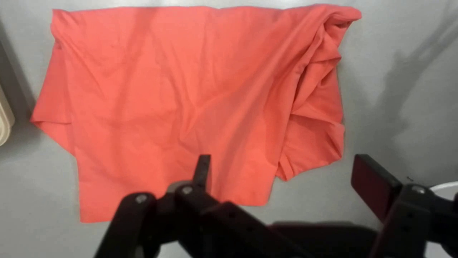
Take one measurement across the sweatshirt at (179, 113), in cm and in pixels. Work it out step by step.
True span ≈ 41.9 cm
Endpoints: (31, 116), (342, 111)
Span in the image = √((342 − 31)² + (116 − 111)²) = 311 px
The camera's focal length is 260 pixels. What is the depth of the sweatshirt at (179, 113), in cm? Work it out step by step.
Depth = focal length × true span / span in the image = 260 × 41.9 / 311 = 35.0 cm
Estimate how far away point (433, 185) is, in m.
0.39
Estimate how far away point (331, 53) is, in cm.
31.4
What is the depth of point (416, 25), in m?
0.35
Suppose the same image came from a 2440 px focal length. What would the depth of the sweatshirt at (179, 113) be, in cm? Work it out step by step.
Depth = focal length × true span / span in the image = 2440 × 41.9 / 311 = 328.7 cm
